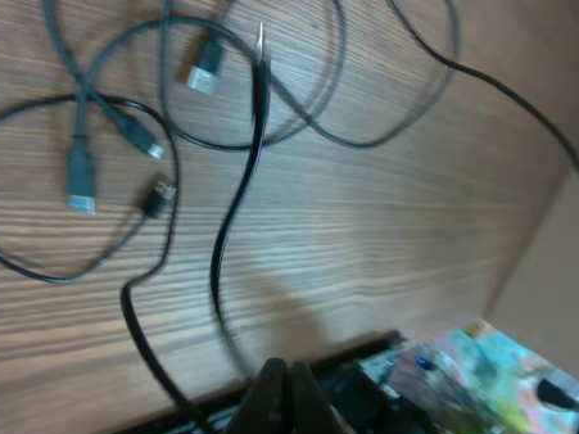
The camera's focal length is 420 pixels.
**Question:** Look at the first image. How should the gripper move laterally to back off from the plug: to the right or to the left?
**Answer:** right

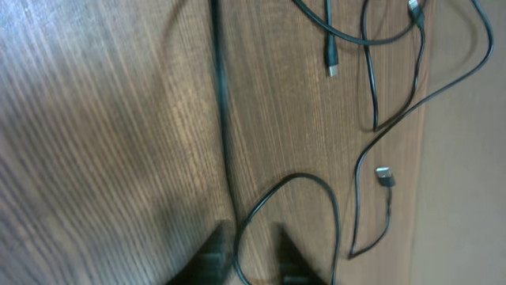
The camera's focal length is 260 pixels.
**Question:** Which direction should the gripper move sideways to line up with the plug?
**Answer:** right

